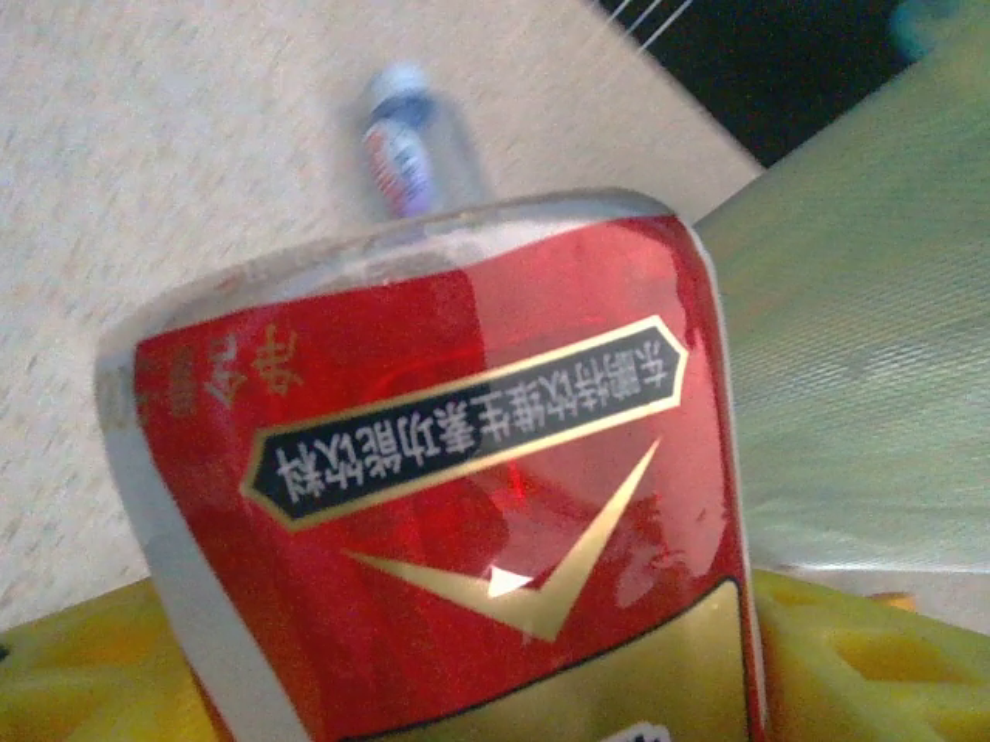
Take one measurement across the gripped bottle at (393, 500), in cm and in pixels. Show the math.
Physical span: about 6.1 cm
Edge pixels: (135, 532), (734, 458)
Span in pixels = sqrt((734 - 135)^2 + (532 - 458)^2) = 604 px
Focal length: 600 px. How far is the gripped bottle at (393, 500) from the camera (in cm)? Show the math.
Depth = focal length * physical span / span in pixels = 600 * 6.1 / 604 = 6.1 cm
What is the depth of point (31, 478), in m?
0.204
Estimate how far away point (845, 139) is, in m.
0.251
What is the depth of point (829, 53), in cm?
47.5
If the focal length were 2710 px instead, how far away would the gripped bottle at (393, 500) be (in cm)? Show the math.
Depth = focal length * physical span / span in pixels = 2710 * 6.1 / 604 = 27.4 cm
